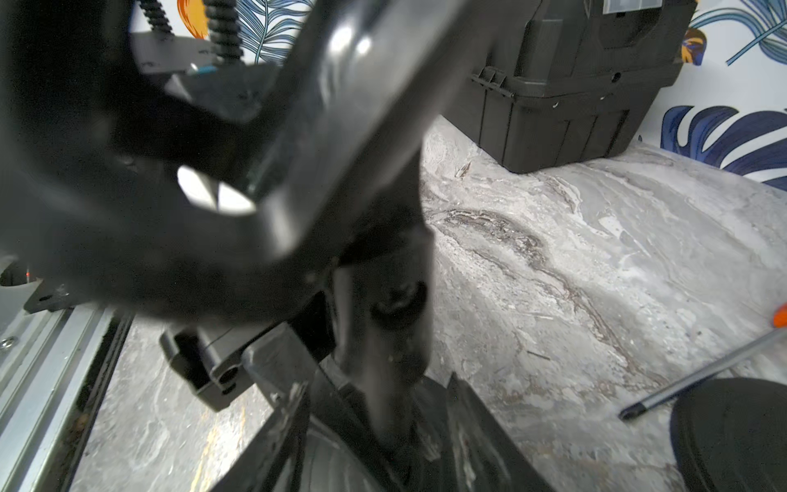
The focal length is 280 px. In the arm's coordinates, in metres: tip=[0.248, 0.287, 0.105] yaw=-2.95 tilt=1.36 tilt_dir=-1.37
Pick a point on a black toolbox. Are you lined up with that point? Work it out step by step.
Black toolbox: at (558, 98)
Going straight down, the gripper lands at: (383, 398)
Error right in the image ≈ 0.207 m
Error up in the image ≈ 0.310 m
Image right, in the arm's axes = (cos(yaw), sin(yaw)) = (cos(-2.95), sin(-2.95)) = (-0.982, -0.190)
Image up, in the arm's axes = (-sin(yaw), cos(yaw)) = (0.190, -0.982)
Move = error right × image right + error up × image up = 0.207 × (-0.982, -0.190) + 0.310 × (0.190, -0.982) = (-0.144, -0.344) m
New position = tip + move = (0.248, 0.287) + (-0.144, -0.344) = (0.104, -0.057) m
Length of the move = √((-0.144)² + (-0.344)²) = 0.373 m
Lined up (within 0.02 m)? 0.373 ≥ 0.02, so no
